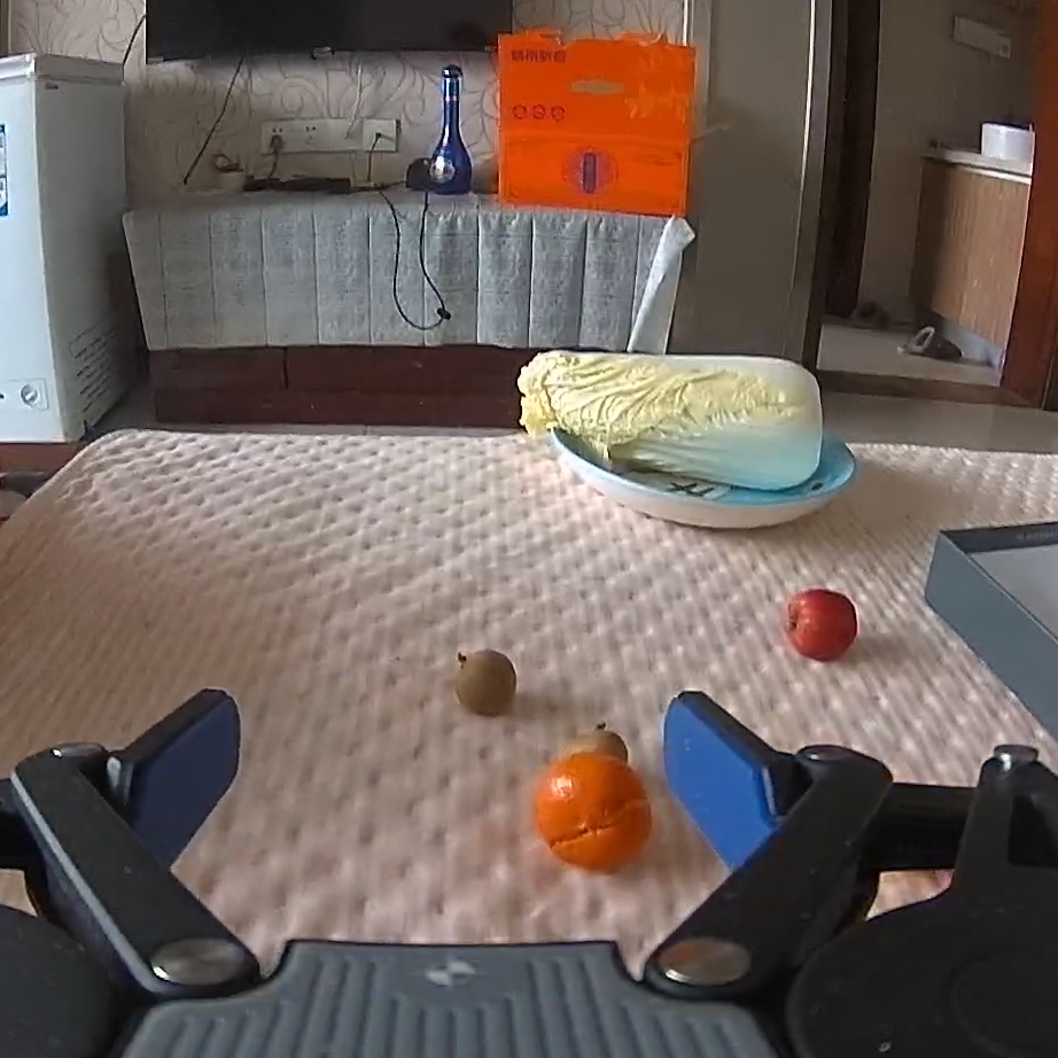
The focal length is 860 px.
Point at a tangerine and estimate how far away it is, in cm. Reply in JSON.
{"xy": [590, 811], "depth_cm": 25.6}
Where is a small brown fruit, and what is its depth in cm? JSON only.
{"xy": [484, 681], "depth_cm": 33.9}
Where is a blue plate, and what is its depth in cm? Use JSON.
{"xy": [708, 504], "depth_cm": 46.5}
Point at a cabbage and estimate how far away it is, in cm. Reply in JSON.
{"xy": [674, 418], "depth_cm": 51.6}
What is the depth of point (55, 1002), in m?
0.052
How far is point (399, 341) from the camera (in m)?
1.844
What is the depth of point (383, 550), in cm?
46.6
